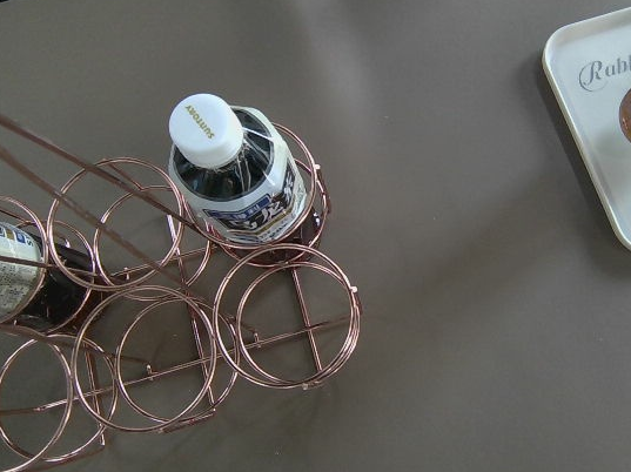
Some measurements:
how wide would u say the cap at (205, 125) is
approx. 2.9 cm
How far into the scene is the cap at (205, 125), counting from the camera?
approx. 24.7 cm
